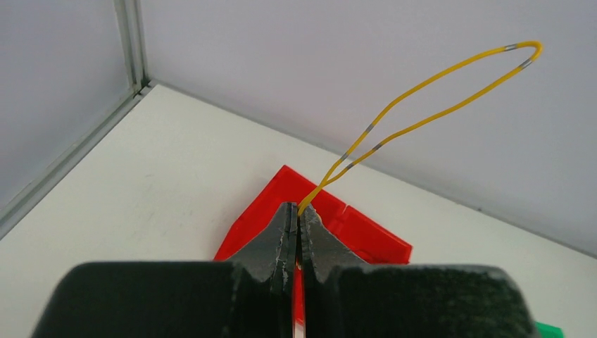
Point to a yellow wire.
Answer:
(318,189)

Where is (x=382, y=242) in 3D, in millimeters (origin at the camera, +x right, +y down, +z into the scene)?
(126, 110, 480)

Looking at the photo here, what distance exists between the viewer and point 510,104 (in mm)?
507

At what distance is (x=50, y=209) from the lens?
0.42 m

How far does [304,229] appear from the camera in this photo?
0.343ft

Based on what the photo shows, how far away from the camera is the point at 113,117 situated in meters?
0.57

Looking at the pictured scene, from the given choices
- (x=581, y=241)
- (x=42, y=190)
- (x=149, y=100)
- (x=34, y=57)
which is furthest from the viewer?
(x=581, y=241)

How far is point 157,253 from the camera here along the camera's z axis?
430 millimetres

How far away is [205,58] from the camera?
59.0 centimetres

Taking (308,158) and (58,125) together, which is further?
(308,158)

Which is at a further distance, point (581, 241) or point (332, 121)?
point (581, 241)

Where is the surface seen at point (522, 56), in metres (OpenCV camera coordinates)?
(0.329, -0.173, 0.451)

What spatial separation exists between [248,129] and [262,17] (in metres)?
0.21

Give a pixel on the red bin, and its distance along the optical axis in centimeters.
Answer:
(338, 218), 46.4 centimeters

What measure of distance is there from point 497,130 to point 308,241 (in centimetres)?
58.1

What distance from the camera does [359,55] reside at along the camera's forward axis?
1.680 feet

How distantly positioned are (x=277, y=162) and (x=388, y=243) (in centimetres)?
25.5

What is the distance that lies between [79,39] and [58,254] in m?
0.32

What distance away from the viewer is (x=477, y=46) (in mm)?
457
